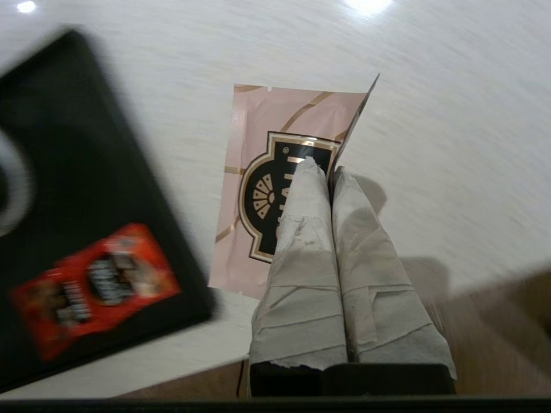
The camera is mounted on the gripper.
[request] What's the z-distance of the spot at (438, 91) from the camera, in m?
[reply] Around 0.222 metres
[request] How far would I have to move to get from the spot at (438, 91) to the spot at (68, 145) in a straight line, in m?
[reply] Around 0.283 metres
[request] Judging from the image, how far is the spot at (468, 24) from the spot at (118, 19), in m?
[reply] Around 0.239 metres
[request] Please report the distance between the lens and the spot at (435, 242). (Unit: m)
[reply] Around 0.240 metres
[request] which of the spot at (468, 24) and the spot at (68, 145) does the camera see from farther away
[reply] The spot at (68, 145)
